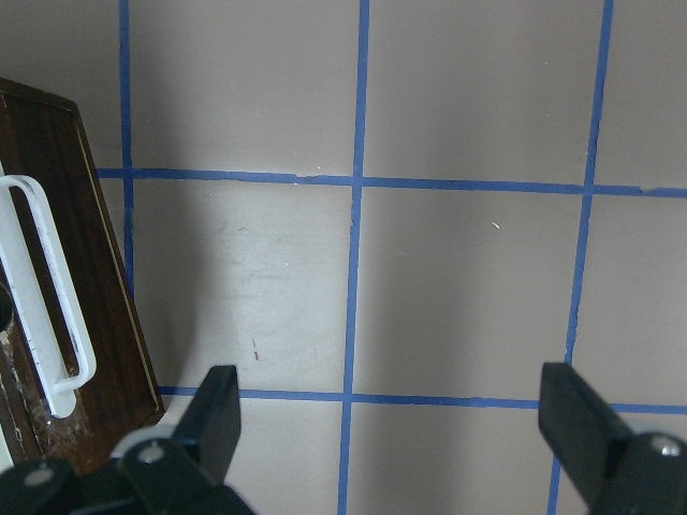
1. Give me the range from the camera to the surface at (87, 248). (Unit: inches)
18.4 inches
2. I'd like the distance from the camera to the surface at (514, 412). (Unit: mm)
556 millimetres
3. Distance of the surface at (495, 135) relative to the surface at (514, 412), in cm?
30.1 centimetres
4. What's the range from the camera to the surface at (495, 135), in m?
0.509 metres
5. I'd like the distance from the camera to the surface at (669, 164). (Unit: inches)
20.2 inches
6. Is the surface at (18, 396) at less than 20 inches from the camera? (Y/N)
Y
